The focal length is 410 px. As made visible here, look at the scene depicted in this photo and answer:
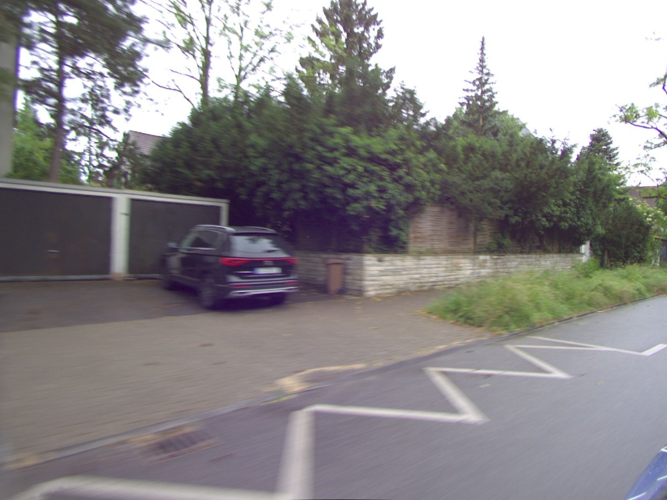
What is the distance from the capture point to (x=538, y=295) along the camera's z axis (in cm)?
860

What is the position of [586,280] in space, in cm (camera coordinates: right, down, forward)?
(768, 86, 1194)

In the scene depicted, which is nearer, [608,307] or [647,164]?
[608,307]

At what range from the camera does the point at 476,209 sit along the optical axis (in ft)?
44.2

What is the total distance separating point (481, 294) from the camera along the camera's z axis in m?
9.20

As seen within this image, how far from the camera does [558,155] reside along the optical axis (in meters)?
15.7

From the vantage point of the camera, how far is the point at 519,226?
643 inches

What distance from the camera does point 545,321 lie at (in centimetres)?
822

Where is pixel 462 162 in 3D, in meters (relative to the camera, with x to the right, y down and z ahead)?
(5.10, -3.18, 15.37)

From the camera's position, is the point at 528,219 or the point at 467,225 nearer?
the point at 467,225

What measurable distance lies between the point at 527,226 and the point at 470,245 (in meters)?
4.20

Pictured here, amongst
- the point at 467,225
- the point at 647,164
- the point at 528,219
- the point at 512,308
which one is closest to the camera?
the point at 512,308

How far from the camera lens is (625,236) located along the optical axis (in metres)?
23.8

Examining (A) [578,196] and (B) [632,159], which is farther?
(B) [632,159]

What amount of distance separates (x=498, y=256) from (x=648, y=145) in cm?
1557

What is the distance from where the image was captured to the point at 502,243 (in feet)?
52.1

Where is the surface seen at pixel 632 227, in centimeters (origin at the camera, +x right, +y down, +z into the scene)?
(1875, -133, 2464)

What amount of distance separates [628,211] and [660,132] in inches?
179

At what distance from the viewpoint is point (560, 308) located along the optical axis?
348 inches

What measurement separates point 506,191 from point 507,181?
15.8 inches

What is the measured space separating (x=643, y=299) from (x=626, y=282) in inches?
40.5

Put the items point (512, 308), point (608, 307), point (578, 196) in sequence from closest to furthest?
point (512, 308), point (608, 307), point (578, 196)

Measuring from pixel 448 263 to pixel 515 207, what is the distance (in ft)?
13.8
